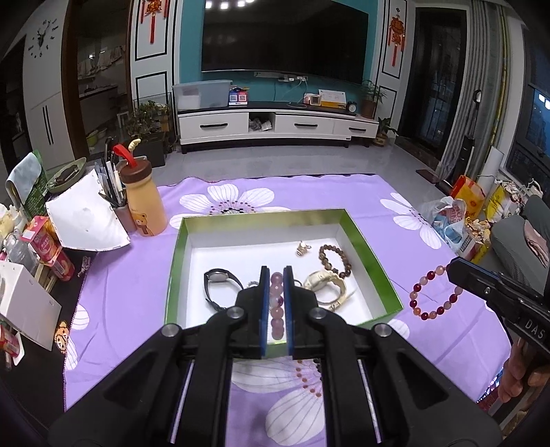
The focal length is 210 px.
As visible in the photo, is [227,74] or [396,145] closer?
[227,74]

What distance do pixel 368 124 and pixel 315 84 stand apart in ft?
2.363

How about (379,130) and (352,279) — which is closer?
(352,279)

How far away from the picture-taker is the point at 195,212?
436mm

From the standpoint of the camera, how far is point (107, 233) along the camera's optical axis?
30.0 cm

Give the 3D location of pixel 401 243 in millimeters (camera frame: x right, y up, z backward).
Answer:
(277, -56, -403)

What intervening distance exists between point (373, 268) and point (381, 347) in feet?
0.804

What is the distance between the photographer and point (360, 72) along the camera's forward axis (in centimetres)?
177.3

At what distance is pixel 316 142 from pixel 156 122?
1.552m

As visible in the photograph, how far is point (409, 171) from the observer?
6.117 ft

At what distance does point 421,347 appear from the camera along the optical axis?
8.74 inches

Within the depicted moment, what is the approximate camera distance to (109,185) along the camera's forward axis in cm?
34.0

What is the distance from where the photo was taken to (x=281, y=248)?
1.222 ft

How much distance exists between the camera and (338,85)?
1891 mm

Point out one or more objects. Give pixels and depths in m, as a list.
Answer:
- green box (377, 265): 0.265 m

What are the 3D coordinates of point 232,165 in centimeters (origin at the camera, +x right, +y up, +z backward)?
(-33.0, 40.1, -157.4)

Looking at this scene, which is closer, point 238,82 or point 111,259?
point 111,259

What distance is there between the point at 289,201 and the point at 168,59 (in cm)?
190.0
